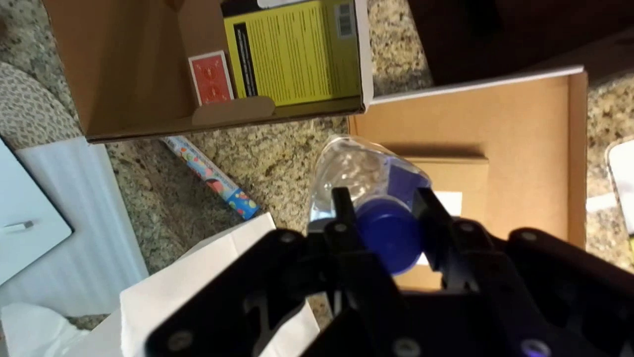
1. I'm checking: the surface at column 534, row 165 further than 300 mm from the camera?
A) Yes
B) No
A)
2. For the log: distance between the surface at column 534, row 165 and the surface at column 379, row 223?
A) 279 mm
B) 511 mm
B)
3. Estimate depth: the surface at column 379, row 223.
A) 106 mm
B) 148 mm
B)
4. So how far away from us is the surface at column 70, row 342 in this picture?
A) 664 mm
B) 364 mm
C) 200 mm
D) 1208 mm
A)
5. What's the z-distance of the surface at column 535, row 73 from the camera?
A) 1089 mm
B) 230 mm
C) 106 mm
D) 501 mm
D)
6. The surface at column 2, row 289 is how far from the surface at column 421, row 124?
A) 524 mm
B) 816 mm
B)
